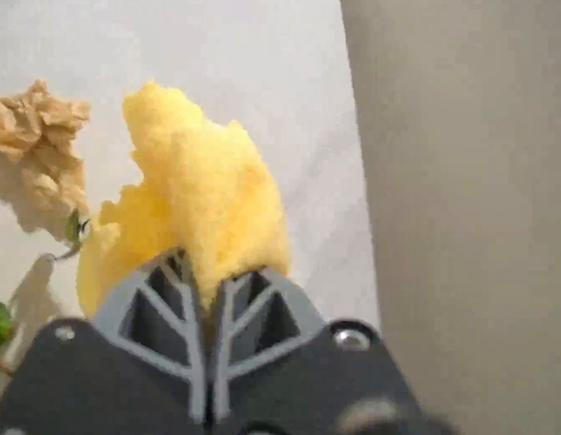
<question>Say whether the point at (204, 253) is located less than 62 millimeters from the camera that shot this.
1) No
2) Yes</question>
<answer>1)</answer>
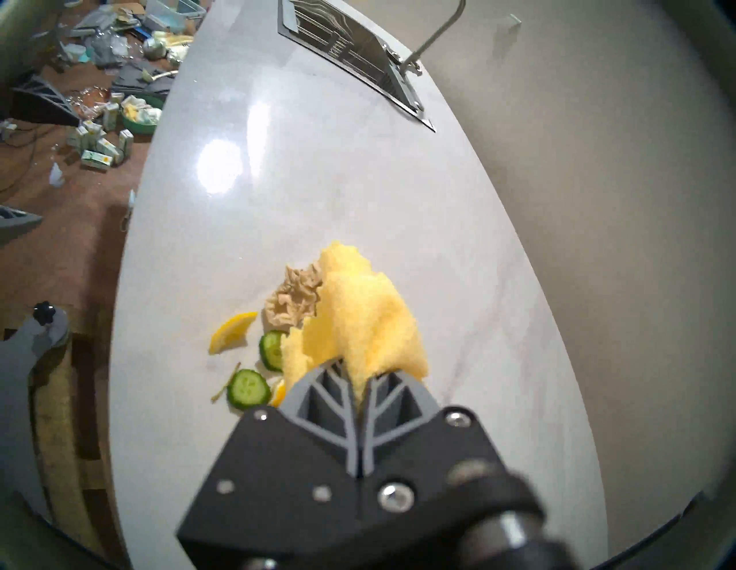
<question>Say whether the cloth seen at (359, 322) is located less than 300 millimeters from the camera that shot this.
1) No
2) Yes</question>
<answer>2)</answer>
